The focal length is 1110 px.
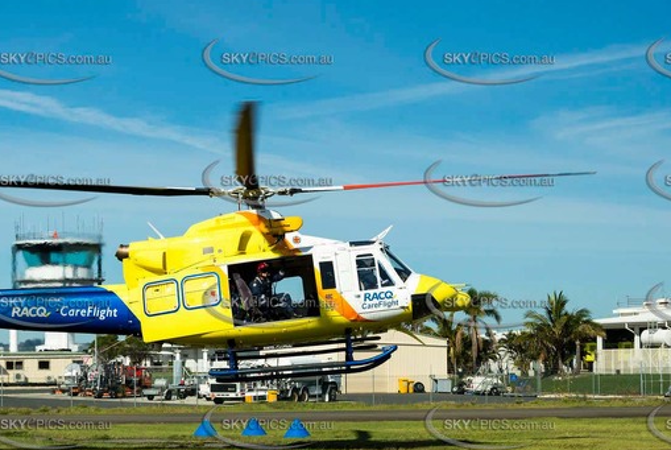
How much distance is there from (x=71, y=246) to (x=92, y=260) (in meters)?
1.08

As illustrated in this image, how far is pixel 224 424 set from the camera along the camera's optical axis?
107ft

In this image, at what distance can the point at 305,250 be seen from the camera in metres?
22.1

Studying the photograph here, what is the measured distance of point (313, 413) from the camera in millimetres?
37918

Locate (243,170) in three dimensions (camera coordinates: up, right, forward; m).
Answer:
(0.96, -1.64, 19.71)

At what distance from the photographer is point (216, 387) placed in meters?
28.5

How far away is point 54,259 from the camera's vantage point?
4619cm

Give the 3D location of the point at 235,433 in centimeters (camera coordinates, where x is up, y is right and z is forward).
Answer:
(-552, -265, 2926)

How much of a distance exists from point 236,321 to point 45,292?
3933 mm

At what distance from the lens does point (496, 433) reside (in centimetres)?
2884

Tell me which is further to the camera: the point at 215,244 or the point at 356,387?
the point at 356,387

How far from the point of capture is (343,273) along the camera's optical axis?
22161mm

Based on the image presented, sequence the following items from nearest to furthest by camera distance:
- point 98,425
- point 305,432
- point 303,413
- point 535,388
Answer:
point 305,432
point 98,425
point 303,413
point 535,388

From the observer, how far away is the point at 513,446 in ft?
81.5

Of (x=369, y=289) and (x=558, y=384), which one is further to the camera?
(x=558, y=384)

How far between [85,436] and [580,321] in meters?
37.9

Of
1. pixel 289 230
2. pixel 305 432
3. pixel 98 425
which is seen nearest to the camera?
pixel 289 230

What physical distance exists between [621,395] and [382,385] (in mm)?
14957

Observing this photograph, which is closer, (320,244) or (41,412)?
(320,244)

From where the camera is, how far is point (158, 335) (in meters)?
22.2

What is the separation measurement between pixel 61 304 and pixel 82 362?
141 feet

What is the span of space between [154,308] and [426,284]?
545cm

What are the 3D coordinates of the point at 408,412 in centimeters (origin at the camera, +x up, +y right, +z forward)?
(-656, 253, 3906)
